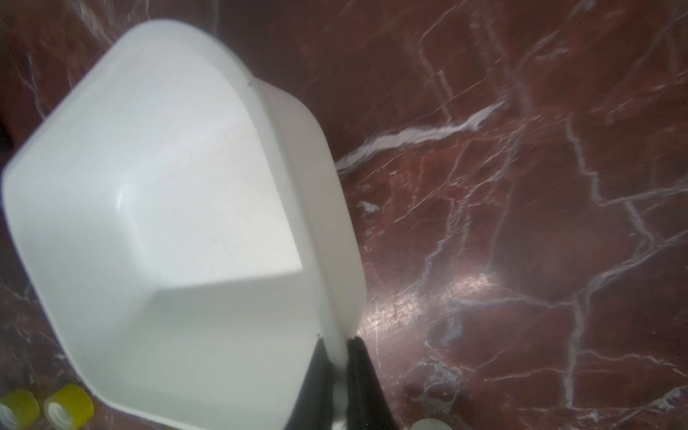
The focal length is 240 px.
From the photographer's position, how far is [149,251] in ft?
0.68

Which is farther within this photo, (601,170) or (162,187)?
(162,187)

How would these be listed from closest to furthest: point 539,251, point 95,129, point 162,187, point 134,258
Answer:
1. point 95,129
2. point 539,251
3. point 162,187
4. point 134,258

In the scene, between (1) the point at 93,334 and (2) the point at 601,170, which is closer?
(2) the point at 601,170

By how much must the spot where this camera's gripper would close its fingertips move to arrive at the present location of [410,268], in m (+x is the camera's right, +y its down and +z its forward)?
(0.054, -0.011, 0.086)

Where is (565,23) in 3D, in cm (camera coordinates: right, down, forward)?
(12.8, -9.8, 13.6)

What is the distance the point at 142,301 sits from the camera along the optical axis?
21.2 cm

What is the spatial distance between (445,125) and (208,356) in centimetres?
21.6

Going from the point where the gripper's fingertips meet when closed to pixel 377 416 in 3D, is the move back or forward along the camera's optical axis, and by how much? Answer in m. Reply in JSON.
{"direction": "back", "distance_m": 0.036}

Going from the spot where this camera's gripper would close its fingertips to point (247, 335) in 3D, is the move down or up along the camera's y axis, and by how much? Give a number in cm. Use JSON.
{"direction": "down", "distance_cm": 2.8}

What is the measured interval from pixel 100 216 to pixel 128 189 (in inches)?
1.22

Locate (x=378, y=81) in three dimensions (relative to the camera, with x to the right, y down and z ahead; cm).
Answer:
(2.7, -8.1, 16.1)

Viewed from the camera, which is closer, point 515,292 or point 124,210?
point 515,292

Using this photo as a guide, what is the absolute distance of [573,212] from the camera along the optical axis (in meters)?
0.15

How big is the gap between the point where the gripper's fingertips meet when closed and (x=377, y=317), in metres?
0.11

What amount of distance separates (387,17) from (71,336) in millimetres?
311

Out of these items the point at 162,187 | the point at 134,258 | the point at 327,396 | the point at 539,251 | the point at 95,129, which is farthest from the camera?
the point at 134,258

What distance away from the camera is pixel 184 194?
0.592 feet

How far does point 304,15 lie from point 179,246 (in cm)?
18.6

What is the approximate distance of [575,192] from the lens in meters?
0.15

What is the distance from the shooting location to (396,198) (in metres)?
0.17

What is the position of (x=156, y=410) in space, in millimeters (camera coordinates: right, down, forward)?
(-110, 113, 146)

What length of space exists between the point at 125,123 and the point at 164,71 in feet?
0.20

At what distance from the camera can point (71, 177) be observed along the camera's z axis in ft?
0.56

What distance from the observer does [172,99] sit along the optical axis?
0.12 metres

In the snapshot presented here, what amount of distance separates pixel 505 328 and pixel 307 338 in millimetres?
143

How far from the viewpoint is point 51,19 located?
203 mm
